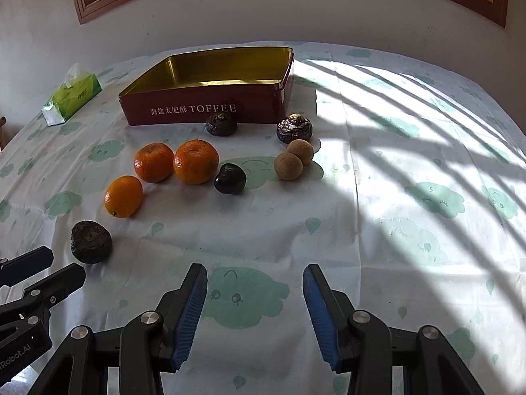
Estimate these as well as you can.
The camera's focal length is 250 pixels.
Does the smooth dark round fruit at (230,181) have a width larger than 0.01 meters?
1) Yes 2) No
1)
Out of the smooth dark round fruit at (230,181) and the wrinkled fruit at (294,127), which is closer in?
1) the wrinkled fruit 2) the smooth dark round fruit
2)
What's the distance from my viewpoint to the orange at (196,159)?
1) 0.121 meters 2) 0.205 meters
2)
